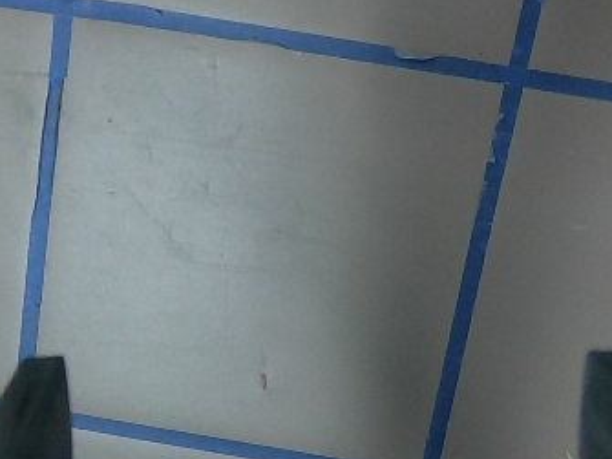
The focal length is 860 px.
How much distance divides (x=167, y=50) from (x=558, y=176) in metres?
0.22

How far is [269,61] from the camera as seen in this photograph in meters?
0.44

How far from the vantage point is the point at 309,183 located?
1.507 feet

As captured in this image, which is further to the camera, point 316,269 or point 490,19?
point 316,269

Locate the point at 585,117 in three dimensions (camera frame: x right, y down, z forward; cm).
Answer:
(14.5, -5.8, 44.7)

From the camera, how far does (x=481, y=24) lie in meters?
0.43

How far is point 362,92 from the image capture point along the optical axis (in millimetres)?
445

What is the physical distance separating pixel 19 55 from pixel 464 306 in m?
0.28

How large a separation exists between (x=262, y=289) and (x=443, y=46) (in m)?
0.16

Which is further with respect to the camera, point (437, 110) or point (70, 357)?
point (70, 357)

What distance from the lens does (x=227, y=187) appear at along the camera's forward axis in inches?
18.12

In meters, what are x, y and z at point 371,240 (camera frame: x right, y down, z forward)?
(0.035, 0.006, 0.468)

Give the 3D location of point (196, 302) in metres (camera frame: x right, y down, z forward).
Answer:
(-0.061, 0.041, 0.480)

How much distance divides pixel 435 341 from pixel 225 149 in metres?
0.16

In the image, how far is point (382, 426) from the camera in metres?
0.50

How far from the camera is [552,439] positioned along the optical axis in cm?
50.1

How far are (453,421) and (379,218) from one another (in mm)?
127

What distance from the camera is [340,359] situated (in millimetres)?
489

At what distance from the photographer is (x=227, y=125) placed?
45.0 centimetres

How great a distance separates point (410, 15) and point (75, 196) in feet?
0.67

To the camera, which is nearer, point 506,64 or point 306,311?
point 506,64
